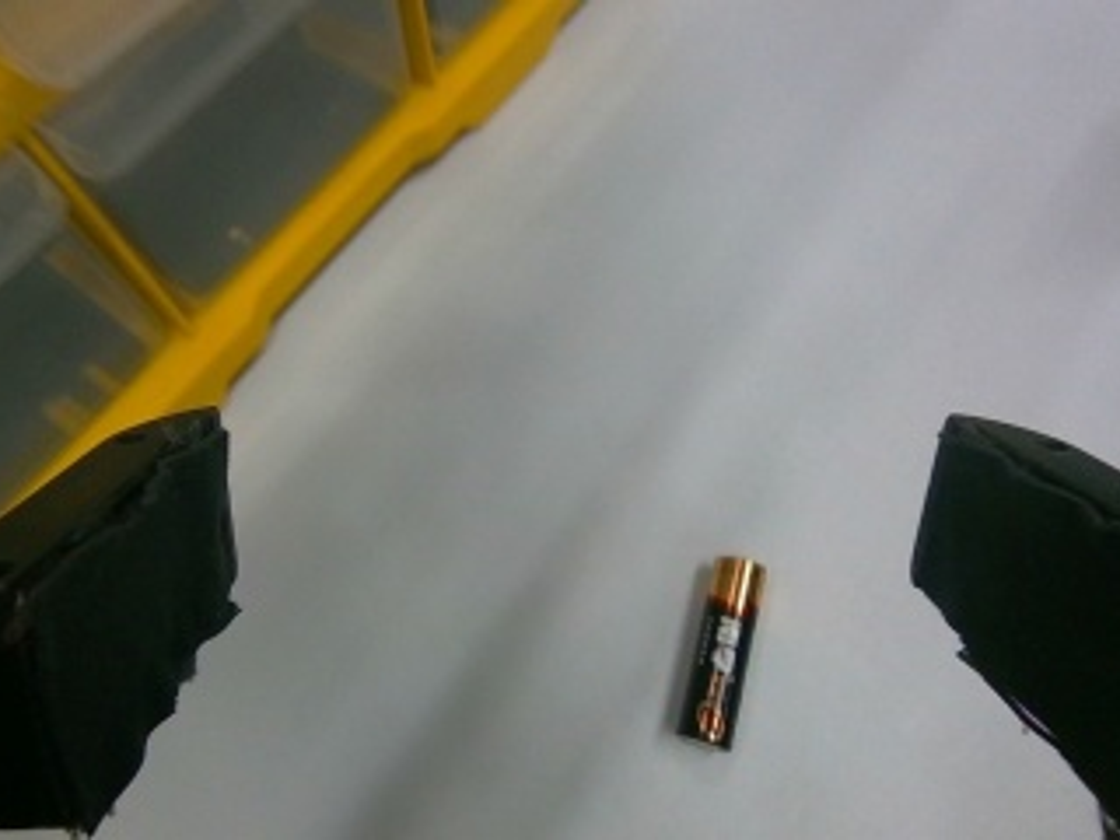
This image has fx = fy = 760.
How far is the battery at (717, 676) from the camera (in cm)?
20.1
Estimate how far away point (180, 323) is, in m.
0.224
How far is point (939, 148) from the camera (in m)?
0.275
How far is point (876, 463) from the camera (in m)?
0.228
